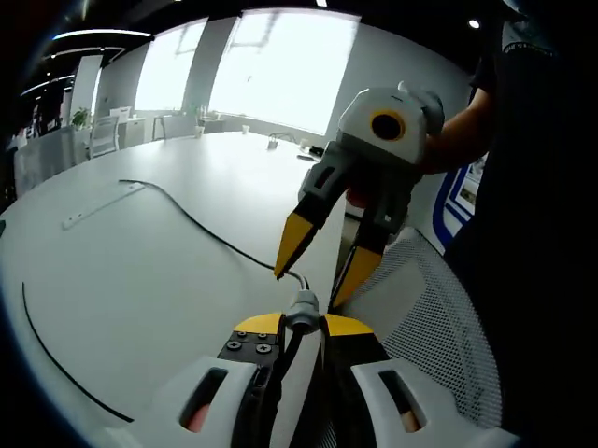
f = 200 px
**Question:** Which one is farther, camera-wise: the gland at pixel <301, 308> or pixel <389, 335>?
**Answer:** pixel <389, 335>

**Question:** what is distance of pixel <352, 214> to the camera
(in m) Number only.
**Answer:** 2.483

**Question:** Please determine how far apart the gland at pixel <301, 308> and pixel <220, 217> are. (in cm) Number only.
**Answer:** 37.9

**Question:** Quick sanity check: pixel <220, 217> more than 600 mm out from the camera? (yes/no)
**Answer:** no

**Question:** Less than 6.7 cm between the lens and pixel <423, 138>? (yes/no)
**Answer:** no

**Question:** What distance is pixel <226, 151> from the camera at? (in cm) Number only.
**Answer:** 100.6

